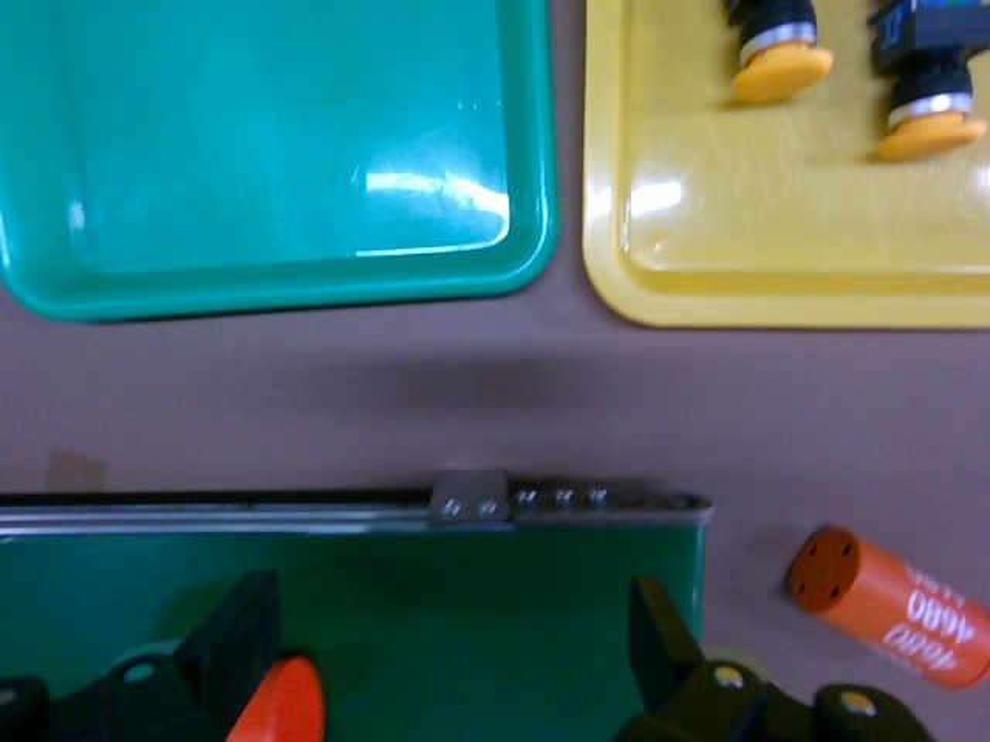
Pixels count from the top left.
If someone wants the gripper to touch the yellow-capped button located at [781, 70], which way, left or right, should they move it in the camera's view?
right
Facing the lens head-on, would the yellow-capped button located at [781, 70] be off to your right or left?
left
Splitting the image down the middle, would the right piece hold less or more of the tray located at [221, 155] than the left piece?
less
